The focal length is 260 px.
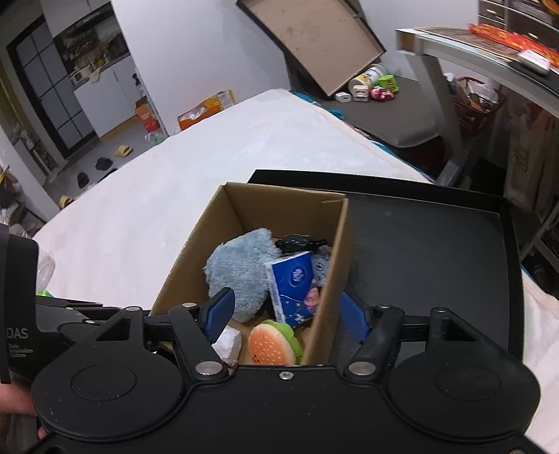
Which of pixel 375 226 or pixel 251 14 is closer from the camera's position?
pixel 375 226

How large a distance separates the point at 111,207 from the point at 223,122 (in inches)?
14.61

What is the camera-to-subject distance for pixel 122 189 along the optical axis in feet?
1.87

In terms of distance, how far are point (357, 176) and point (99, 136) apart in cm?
283.2

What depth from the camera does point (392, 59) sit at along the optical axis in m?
0.76

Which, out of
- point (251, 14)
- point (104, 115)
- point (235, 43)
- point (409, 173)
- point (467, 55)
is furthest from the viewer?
point (104, 115)

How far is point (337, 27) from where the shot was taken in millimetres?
642

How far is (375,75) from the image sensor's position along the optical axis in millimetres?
680

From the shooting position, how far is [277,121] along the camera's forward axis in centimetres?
58.6

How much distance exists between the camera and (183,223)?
433mm

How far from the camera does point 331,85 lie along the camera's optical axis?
668 millimetres

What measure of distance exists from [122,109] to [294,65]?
91.04 inches

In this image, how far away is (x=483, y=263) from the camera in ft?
0.89

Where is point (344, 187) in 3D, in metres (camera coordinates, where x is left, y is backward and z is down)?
(-0.089, -0.389, -0.069)

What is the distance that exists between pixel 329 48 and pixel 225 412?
86.8 centimetres

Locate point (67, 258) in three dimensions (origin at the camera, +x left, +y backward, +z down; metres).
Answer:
(0.526, -0.457, 0.064)

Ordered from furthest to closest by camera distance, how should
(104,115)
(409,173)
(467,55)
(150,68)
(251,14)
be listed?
(104,115)
(150,68)
(251,14)
(409,173)
(467,55)

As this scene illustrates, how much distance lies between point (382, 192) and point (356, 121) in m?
0.30

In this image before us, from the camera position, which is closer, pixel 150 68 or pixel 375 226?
pixel 375 226

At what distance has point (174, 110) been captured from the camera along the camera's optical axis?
137.0 cm

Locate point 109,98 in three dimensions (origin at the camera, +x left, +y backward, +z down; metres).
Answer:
(1.760, -1.883, -1.328)

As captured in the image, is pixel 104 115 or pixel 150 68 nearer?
pixel 150 68

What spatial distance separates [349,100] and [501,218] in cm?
54.0
